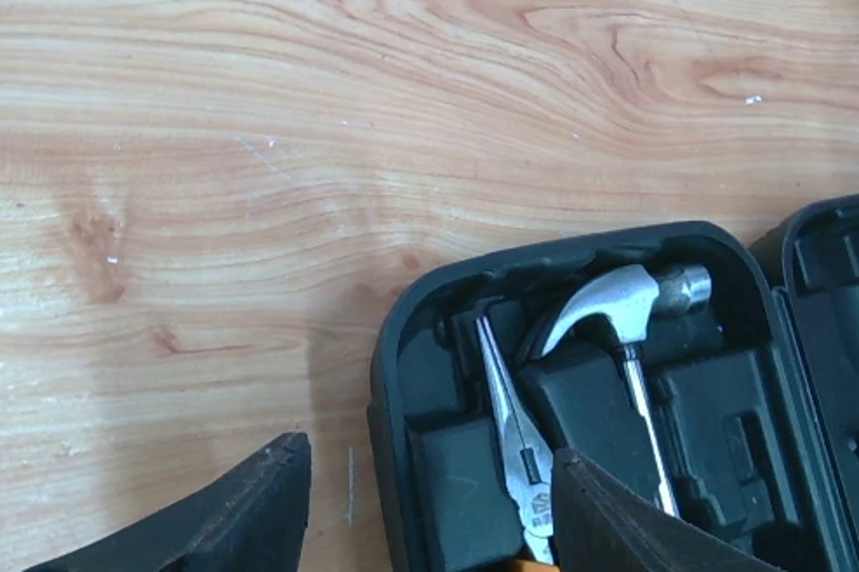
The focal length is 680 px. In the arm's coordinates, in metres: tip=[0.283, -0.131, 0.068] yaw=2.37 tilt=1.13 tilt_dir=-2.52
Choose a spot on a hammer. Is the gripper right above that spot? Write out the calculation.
Hammer: at (626, 296)
Going straight down, the gripper lands at: (391, 466)
Offset right in the image: about 0.076 m
Offset up in the image: about 0.058 m
Image right, in the arm's axes = (cos(yaw), sin(yaw)) = (cos(2.37), sin(2.37)) = (-0.717, 0.697)
Image up, in the arm's axes = (-sin(yaw), cos(yaw)) = (-0.697, -0.717)
Move = offset right * image right + offset up * image up = 0.076 * (-0.717, 0.697) + 0.058 * (-0.697, -0.717) = (-0.095, 0.011) m
Target = tip + move = (0.283, -0.131) + (-0.095, 0.011) = (0.188, -0.120) m
Length of the move = sqrt((-0.095)^2 + 0.011^2) = 0.096 m
Lined up (within 0.02 m)? 0.096 >= 0.02, so no
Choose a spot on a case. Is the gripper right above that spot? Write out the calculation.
Case: at (812, 393)
Going straight down, the gripper lands at: (391, 466)
Offset right in the image: about 0.149 m
Offset up in the image: about 0.032 m
Image right, in the arm's axes = (cos(yaw), sin(yaw)) = (cos(2.37), sin(2.37)) = (-0.717, 0.697)
Image up, in the arm's axes = (-sin(yaw), cos(yaw)) = (-0.697, -0.717)
Move = offset right * image right + offset up * image up = 0.149 * (-0.717, 0.697) + 0.032 * (-0.697, -0.717) = (-0.129, 0.081) m
Target = tip + move = (0.283, -0.131) + (-0.129, 0.081) = (0.154, -0.050) m
Length of the move = sqrt((-0.129)^2 + 0.081^2) = 0.152 m
Lined up (within 0.02 m)? 0.152 >= 0.02, so no
